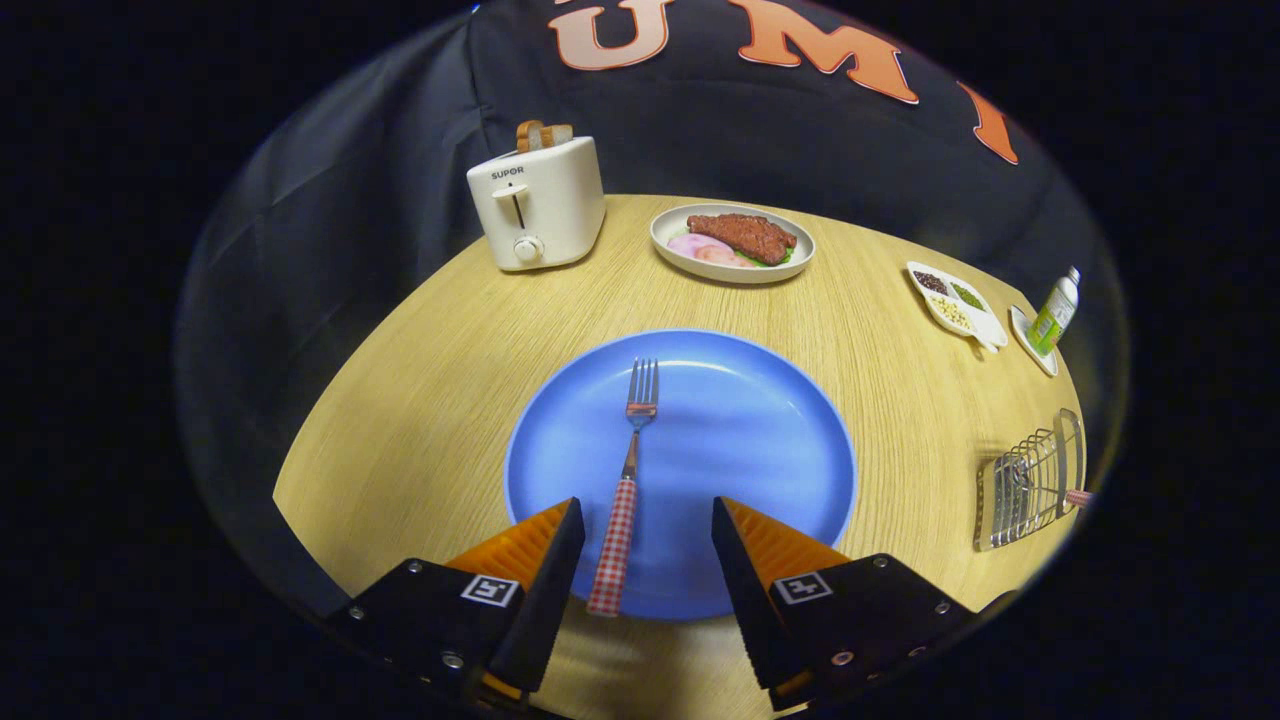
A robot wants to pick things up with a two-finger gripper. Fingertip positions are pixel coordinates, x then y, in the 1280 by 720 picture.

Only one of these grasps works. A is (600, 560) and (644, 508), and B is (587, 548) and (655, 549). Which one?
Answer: B

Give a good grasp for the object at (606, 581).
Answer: [[596, 510], [659, 517]]

